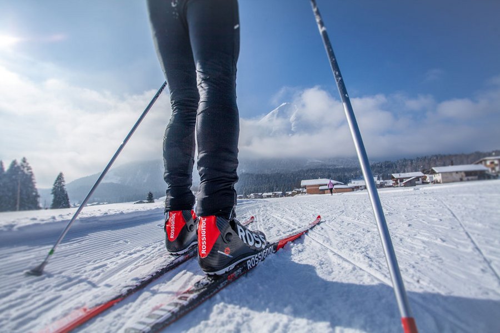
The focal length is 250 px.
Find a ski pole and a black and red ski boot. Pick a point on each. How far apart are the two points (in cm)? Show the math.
Ski pole: pixel (41, 267), depth ≈ 85.6 cm
Black and red ski boot: pixel (225, 244), depth ≈ 76.7 cm
Difference across the image ≈ 66.0 cm
Depth difference = 85.6 − 76.7 = 8.9 cm
Total distance = √(difference across the image² + depth difference²) = √(66.0² + 8.9²) = 66.6 cm
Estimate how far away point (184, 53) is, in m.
1.036
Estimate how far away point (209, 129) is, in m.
0.748
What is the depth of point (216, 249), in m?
0.744
